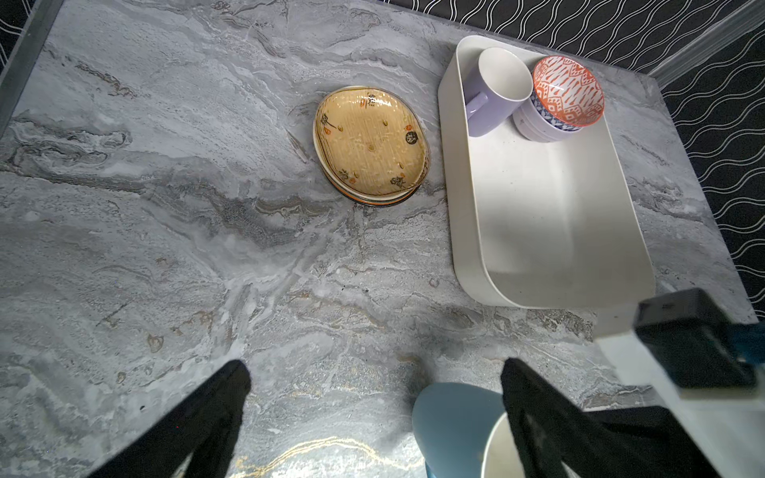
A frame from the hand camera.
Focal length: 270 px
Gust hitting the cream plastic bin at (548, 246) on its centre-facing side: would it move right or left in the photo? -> right
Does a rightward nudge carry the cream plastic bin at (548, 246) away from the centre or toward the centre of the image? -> away from the centre
